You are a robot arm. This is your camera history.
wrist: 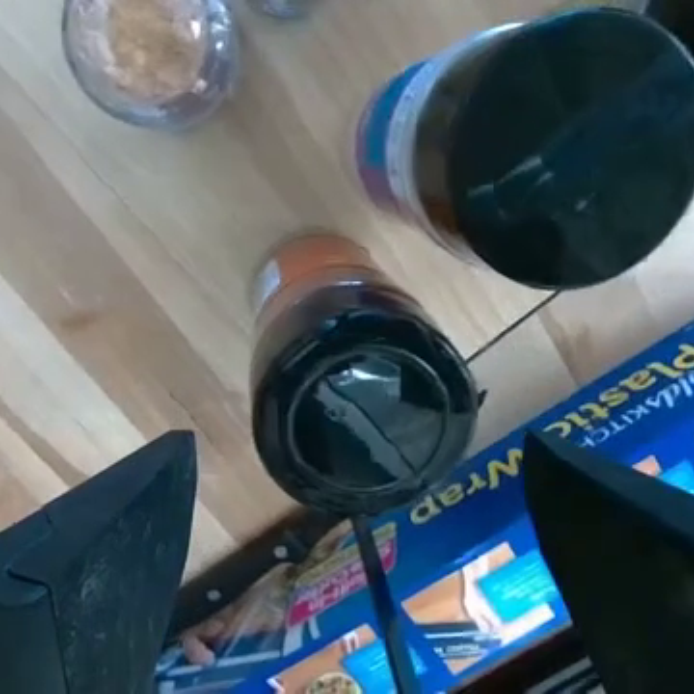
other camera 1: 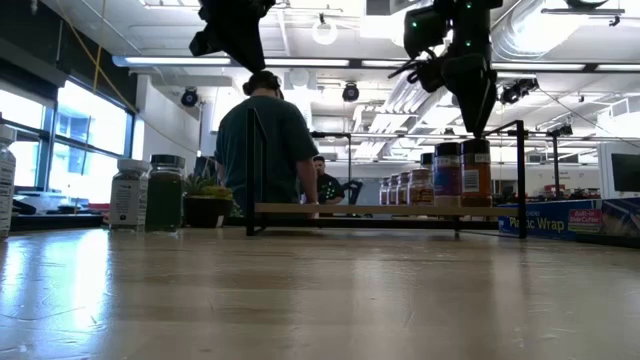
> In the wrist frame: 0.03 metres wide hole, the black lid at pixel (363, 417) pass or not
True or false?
false
